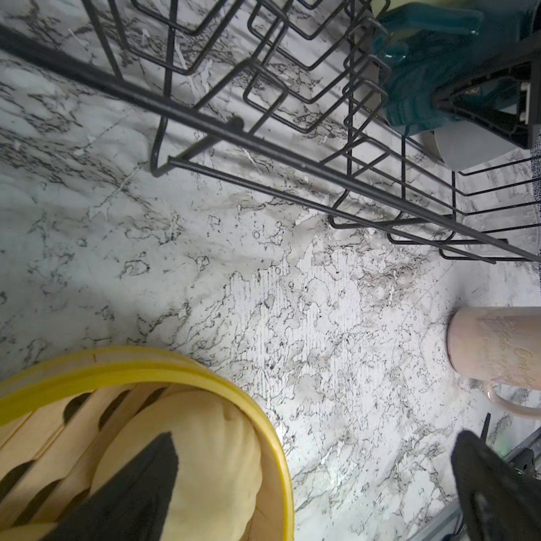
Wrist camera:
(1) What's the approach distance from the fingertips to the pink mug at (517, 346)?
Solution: Around 7.6 inches forward.
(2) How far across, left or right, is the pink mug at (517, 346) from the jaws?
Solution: That's 8.7 inches right.
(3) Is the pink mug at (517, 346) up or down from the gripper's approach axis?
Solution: It's down.
